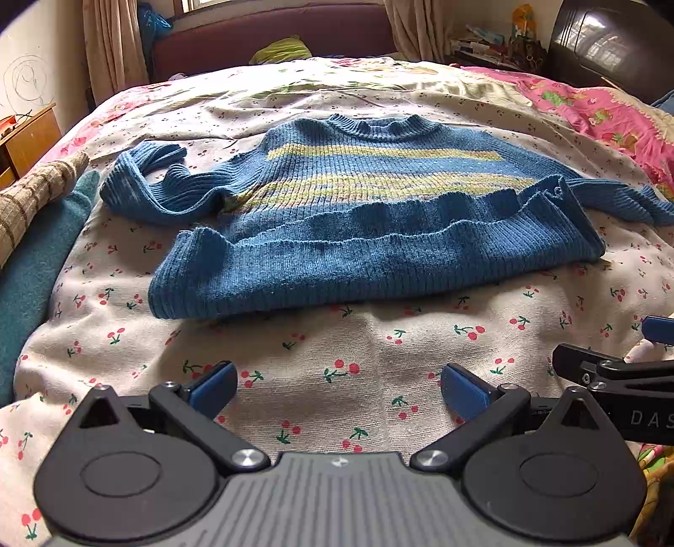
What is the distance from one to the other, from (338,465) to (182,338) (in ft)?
0.489

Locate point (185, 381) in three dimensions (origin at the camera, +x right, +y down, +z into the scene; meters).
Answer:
(-0.083, 0.050, 0.151)

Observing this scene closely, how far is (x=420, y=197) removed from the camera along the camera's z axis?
257 mm

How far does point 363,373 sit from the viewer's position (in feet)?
0.514

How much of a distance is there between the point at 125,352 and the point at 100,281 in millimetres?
91

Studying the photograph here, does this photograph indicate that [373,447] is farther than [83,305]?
No

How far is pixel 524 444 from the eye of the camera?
5.8 centimetres

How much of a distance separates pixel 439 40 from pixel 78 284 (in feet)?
6.800

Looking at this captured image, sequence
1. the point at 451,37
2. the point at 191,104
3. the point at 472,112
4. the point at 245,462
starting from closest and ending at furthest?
the point at 245,462 → the point at 472,112 → the point at 191,104 → the point at 451,37

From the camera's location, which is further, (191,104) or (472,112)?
(191,104)

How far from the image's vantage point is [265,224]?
246 millimetres

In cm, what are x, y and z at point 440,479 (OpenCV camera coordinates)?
(2.1, 3.9, 5.3)

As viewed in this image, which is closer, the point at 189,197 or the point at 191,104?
the point at 189,197

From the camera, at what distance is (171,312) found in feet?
0.526

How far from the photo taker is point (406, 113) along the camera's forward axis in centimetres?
43.7

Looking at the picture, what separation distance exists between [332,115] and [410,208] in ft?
0.814

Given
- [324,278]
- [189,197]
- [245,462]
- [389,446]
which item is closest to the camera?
[245,462]

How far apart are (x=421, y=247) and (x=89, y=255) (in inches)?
11.80

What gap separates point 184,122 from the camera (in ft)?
1.439

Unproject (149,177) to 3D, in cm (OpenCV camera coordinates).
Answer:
(-22.9, -13.7, 31.1)

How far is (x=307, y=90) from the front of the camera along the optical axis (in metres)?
0.514

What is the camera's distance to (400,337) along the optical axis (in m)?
0.167

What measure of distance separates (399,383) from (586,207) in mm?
325
